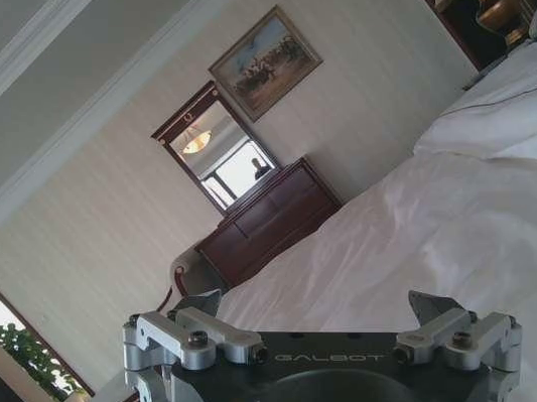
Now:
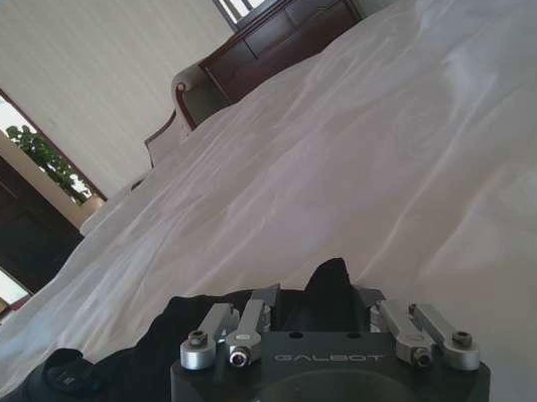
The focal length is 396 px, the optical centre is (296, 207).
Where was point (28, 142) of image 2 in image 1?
[12, 340]
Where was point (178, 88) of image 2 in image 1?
[177, 271]
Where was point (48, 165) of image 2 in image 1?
[30, 363]
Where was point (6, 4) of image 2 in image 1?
[19, 215]
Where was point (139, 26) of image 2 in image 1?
[138, 221]
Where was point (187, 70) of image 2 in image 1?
[185, 253]
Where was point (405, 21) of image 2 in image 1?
[381, 213]
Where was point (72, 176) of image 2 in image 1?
[53, 372]
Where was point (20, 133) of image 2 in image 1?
[5, 332]
